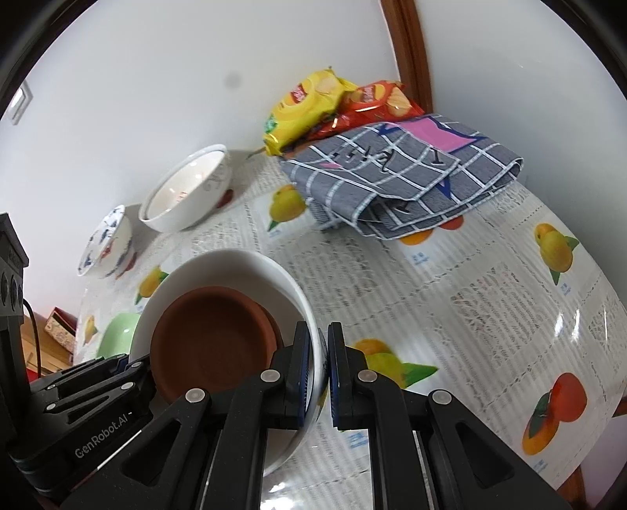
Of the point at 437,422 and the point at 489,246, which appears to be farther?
the point at 489,246

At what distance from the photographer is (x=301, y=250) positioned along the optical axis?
26.5cm

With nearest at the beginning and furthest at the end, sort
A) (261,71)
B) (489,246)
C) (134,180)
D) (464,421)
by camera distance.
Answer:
1. (464,421)
2. (489,246)
3. (261,71)
4. (134,180)

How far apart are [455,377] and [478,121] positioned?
48.3 cm

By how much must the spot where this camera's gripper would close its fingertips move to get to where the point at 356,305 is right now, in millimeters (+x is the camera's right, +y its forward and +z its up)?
(33, 84, 2)

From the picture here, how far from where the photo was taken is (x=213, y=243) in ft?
1.045

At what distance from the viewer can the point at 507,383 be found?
133 millimetres

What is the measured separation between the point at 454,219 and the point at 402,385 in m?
0.175

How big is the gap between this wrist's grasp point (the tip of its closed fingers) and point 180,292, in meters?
0.091

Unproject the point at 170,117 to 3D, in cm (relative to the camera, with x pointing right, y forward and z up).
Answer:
(-29.0, 33.9, 29.4)

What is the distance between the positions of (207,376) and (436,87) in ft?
2.093

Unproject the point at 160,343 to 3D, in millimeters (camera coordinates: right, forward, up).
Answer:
(-87, 108, -42)

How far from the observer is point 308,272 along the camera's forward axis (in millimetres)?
247

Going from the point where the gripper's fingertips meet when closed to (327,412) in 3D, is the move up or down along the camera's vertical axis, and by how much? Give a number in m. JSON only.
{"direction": "down", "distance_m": 0.079}

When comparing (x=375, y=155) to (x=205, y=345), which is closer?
(x=205, y=345)

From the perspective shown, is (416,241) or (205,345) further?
(416,241)

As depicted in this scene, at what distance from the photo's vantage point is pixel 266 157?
424 mm

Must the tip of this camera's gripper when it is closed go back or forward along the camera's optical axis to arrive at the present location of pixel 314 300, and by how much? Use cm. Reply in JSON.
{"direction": "forward", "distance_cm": 9.8}

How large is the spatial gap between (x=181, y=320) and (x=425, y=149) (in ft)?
1.011

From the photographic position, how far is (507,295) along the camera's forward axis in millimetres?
170

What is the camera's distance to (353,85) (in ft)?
0.937

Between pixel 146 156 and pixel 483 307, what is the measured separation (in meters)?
0.600

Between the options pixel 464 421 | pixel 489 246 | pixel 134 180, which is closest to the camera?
pixel 464 421

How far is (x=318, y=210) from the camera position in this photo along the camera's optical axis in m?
0.256

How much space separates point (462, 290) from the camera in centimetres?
18.8

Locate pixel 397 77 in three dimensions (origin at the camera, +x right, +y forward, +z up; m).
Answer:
(0.188, 0.425, 0.455)

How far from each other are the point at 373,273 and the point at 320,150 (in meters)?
0.184
